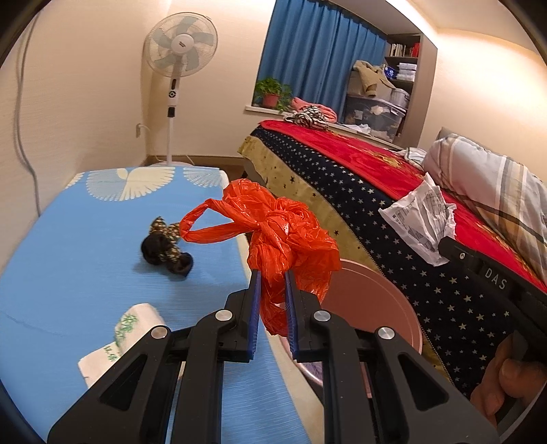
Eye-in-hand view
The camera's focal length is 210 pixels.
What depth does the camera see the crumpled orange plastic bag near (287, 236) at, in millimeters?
That's 143mm.

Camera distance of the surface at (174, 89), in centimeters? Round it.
Its depth is about 100cm.

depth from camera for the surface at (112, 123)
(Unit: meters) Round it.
Around 0.63m.

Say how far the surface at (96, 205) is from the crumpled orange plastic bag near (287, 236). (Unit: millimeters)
I'd say 440mm.

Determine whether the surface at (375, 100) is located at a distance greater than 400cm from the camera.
nope

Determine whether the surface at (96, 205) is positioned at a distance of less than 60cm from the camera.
yep

